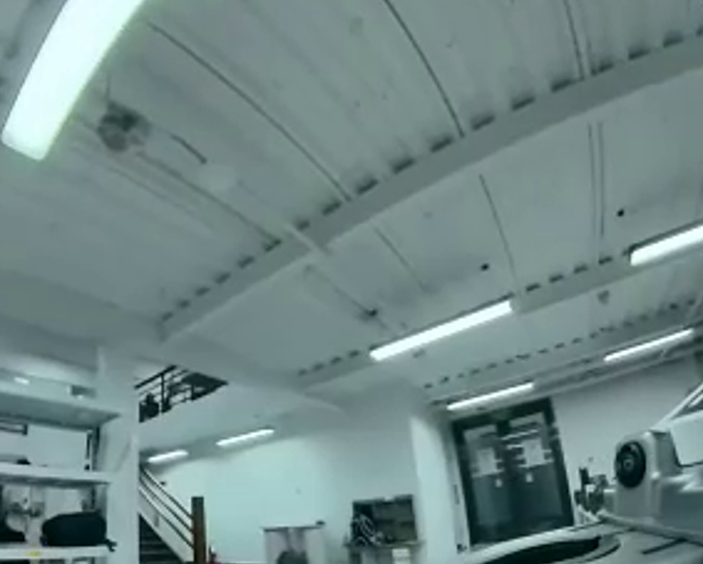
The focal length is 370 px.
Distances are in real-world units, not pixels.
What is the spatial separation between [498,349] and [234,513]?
4520 millimetres

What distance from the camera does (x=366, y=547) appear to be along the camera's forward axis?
159.75 inches

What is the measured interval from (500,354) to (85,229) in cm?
506.9

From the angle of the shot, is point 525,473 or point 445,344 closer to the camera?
point 445,344

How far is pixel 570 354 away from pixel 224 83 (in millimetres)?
5401

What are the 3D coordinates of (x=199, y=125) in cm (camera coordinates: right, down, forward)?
(-69.3, -81.5, 180.7)

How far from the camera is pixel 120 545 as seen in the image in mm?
1557

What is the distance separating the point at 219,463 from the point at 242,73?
5.50 metres

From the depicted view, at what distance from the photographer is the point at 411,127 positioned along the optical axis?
2.15m

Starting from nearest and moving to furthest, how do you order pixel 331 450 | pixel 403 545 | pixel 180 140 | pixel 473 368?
pixel 180 140
pixel 403 545
pixel 331 450
pixel 473 368

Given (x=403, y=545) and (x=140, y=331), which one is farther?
(x=403, y=545)

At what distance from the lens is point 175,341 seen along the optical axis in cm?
313.9

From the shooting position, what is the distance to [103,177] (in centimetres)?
181.6

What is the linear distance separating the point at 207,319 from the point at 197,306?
0.14 meters

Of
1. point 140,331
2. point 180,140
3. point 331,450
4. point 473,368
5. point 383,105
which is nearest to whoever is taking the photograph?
point 180,140

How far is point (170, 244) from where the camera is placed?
7.806 ft

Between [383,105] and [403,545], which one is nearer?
[383,105]

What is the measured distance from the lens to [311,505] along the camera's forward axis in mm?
4617

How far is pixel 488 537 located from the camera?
5428 millimetres

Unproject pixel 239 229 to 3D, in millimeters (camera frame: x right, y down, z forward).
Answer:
(-701, -361, 2439)

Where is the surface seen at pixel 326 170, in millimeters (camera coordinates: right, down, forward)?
(-124, -641, 2254)

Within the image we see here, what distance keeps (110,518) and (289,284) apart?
7.217ft

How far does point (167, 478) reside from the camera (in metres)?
5.33
